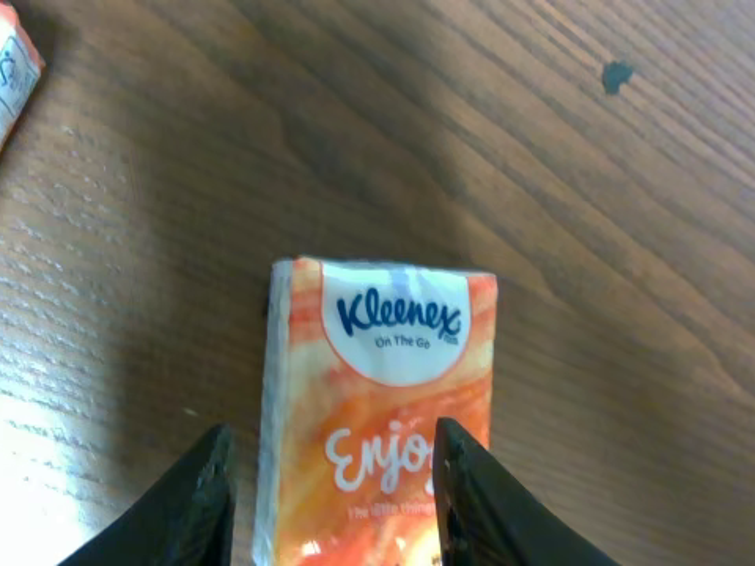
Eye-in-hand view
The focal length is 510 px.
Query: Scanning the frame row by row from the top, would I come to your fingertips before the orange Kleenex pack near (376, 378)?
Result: no
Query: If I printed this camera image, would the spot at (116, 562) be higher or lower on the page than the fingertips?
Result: lower
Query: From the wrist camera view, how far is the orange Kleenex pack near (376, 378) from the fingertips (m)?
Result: 0.021 metres
